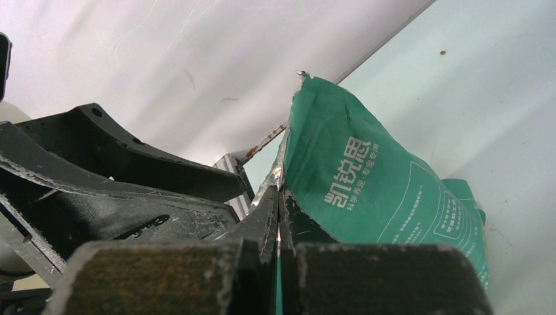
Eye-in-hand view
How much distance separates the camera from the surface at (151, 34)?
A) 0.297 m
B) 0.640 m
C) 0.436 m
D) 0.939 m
C)
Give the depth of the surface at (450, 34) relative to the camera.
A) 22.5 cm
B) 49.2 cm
B)
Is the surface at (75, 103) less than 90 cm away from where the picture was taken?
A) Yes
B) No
A)
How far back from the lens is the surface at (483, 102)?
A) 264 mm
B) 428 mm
B)
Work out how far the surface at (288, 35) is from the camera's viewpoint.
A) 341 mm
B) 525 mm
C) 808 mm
B)
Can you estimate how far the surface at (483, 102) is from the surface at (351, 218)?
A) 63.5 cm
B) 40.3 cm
B)
